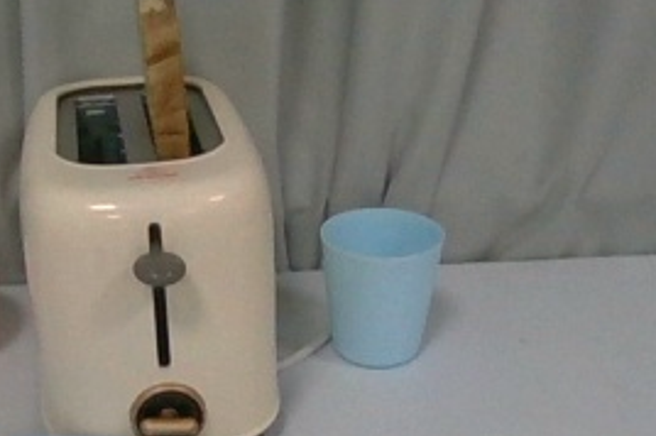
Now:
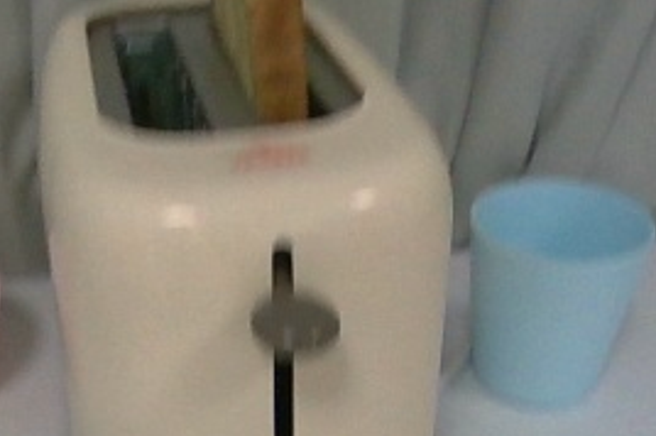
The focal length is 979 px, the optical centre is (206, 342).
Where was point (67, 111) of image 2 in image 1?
[35, 149]
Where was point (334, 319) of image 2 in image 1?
[181, 266]
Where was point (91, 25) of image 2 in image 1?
[61, 98]
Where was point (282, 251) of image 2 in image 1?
[154, 224]
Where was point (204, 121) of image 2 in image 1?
[124, 157]
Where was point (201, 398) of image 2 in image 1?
[111, 321]
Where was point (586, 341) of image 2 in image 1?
[400, 317]
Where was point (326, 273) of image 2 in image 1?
[183, 243]
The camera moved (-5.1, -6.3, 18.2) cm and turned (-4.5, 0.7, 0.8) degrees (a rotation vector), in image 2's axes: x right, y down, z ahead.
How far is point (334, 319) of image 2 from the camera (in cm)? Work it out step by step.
Same point in image 1: (181, 266)
Lens distortion: small
Without the rotation = (181, 266) rotated by (4.5, -0.7, -0.8) degrees = (167, 188)
Disparity in x = 167 - 334 = -167 px
Pixels from centre = 167 - 206 = -39 px
Depth = (focal length × move right - pixels from centre × move ahead) / disparity = (979 × (-5.1) - (-39) × 18.2) / (-167) = (-4992.9 - (-709.8)) / (-167) = -4283.1 / (-167) = 25.6 cm
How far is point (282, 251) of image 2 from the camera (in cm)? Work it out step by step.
Same point in image 1: (154, 224)
Lens distortion: small
Without the rotation = (154, 224) rotated by (4.5, -0.7, -0.8) degrees = (139, 146)
Disparity in x = 139 - 282 = -143 px
Pixels from centre = 139 - 206 = -67 px
Depth = (focal length × move right - pixels from centre × move ahead) / disparity = (979 × (-5.1) - (-67) × 18.2) / (-143) = (-4992.9 - (-1219.4)) / (-143) = -3773.5 / (-143) = 26.4 cm
